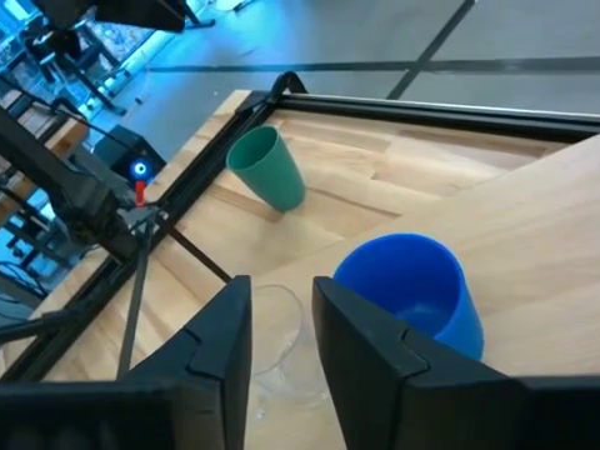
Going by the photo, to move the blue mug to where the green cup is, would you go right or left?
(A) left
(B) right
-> (A)
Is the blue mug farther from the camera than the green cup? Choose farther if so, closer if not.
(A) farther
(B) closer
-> (B)
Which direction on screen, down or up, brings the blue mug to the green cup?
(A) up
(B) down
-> (A)
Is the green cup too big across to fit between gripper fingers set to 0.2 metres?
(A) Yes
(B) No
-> (B)
